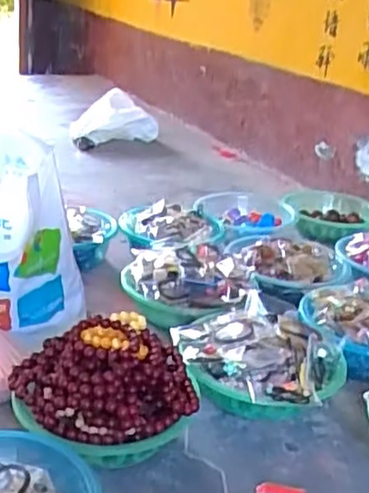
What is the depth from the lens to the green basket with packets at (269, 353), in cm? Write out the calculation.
Edge pixels: (201, 392), (320, 334)
True size across the view ~ 19.4 cm
Apparent size = sqrt((320 - 201)**2 + (392 - 334)**2) = 132 px
Focal length ~ 670 px
Distance from the camera = focal length * true size / apparent size = 670 * 19.4 / 132 = 98.5 cm
